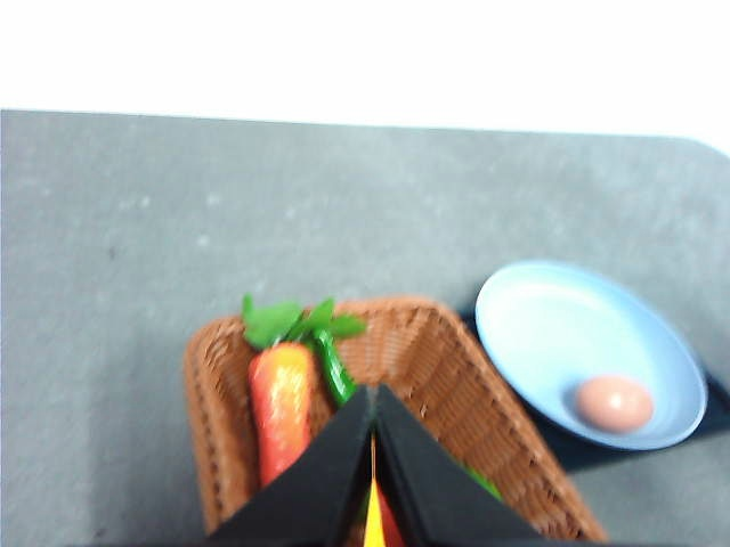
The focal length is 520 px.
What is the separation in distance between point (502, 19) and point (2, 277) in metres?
0.694

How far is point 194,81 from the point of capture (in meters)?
0.668

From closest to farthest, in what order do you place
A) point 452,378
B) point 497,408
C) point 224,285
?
point 497,408
point 452,378
point 224,285

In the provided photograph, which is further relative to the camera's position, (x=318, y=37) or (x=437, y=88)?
(x=437, y=88)

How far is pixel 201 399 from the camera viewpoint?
29.7cm

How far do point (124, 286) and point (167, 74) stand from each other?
339mm

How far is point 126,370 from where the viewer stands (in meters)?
0.377

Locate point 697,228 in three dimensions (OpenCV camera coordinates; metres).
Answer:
(0.460, -0.064, 0.755)

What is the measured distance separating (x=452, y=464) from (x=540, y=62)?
859 millimetres

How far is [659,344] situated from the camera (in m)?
0.502

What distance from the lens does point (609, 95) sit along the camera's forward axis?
92.2 centimetres

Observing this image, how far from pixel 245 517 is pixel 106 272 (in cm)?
43.3

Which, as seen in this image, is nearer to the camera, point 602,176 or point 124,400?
point 124,400

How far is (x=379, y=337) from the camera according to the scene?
0.393 metres

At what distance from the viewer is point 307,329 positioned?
351 mm

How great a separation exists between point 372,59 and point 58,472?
618mm

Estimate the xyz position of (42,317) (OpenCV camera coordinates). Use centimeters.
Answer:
(-25.7, 3.4, 39.8)

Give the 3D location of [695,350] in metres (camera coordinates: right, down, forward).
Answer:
(0.324, 0.080, 0.535)

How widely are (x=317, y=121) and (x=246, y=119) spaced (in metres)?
0.102

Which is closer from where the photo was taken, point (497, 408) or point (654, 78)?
point (497, 408)

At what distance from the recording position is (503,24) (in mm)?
760

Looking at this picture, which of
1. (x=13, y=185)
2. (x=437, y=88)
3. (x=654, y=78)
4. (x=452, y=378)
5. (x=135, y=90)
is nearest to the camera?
(x=452, y=378)

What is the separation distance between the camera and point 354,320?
0.364 meters
